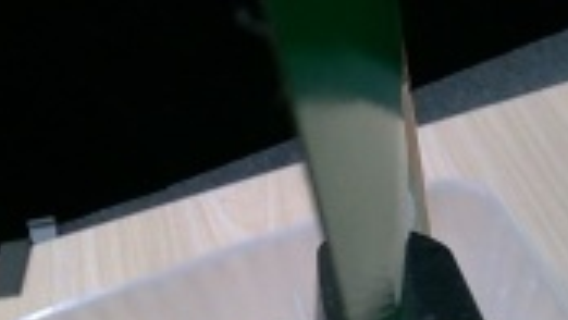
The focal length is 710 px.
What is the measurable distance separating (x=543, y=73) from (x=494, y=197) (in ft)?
3.652

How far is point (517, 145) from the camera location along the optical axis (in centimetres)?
45.0

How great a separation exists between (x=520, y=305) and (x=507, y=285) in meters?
0.011

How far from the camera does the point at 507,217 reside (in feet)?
0.982

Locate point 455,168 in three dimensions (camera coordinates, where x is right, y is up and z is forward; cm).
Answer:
(10.8, -0.5, 44.6)

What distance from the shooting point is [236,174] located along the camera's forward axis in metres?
1.180

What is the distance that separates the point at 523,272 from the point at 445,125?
19.0 centimetres

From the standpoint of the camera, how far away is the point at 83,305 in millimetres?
311

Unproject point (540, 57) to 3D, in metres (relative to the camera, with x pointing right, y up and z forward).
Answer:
(0.492, 0.196, 1.370)

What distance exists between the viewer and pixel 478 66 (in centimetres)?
136.2

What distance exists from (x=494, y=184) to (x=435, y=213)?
0.118 m

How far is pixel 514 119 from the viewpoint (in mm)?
467

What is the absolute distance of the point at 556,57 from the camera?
1.361 m

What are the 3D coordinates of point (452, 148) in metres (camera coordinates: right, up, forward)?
(0.109, 0.007, 0.459)

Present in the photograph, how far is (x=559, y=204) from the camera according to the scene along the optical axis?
413 mm

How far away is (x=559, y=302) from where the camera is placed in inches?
10.70

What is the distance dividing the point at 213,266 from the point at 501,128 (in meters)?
0.236
